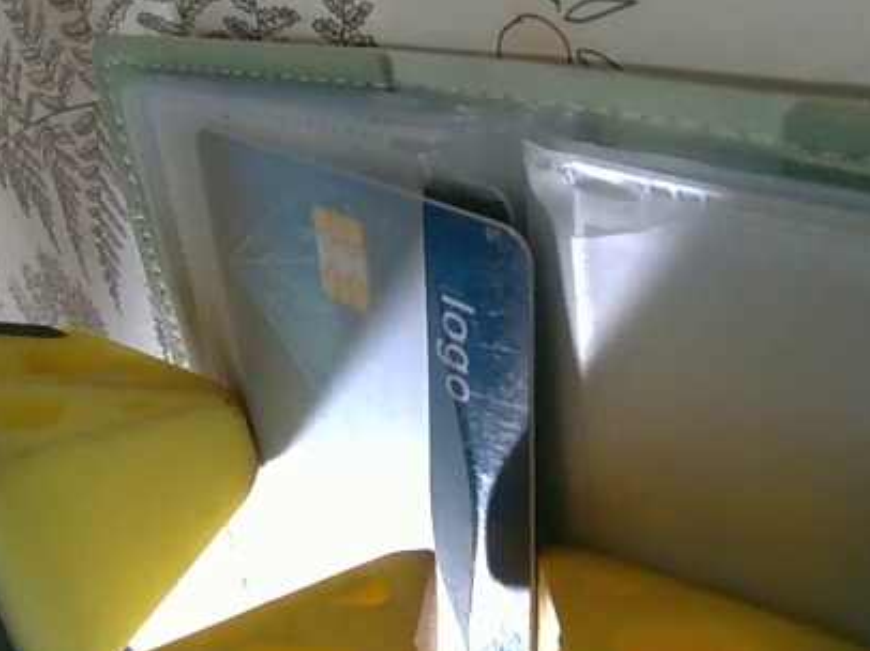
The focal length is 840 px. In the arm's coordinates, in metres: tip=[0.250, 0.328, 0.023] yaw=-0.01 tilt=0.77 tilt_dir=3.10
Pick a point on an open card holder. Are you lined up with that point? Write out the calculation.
Open card holder: at (641, 95)
Where the gripper would land if lowered straight down: (517, 562)
Gap right in the image ≈ 0.009 m
Gap up in the image ≈ 0.054 m
Image right, in the arm's axes = (cos(yaw), sin(yaw)) = (cos(-0.01), sin(-0.01)) = (1.000, -0.010)
Image up, in the arm's axes = (-sin(yaw), cos(yaw)) = (0.010, 1.000)
Move = gap right × image right + gap up × image up = 0.009 × (1.000, -0.010) + 0.054 × (0.010, 1.000) = (0.010, 0.054) m
Target = tip + move = (0.250, 0.328) + (0.010, 0.054) = (0.260, 0.382) m
Length of the move = √(0.010² + 0.054²) = 0.055 m
Lined up (within 0.02 m)? 0.055 ≥ 0.02, so no
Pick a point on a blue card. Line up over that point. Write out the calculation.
Blue card: at (474, 375)
Where the gripper would land if lowered straight down: (517, 562)
Gap right in the image ≈ -0.007 m
Gap up in the image ≈ 0.022 m
Image right, in the arm's axes = (cos(yaw), sin(yaw)) = (cos(-0.01), sin(-0.01)) = (1.000, -0.010)
Image up, in the arm's axes = (-sin(yaw), cos(yaw)) = (0.010, 1.000)
Move = gap right × image right + gap up × image up = -0.007 × (1.000, -0.010) + 0.022 × (0.010, 1.000) = (-0.007, 0.022) m
Target = tip + move = (0.250, 0.328) + (-0.007, 0.022) = (0.243, 0.350) m
Length of the move = √((-0.007)² + 0.022²) = 0.023 m
Already lined up (within 0.02 m)? 0.023 ≥ 0.02, so no
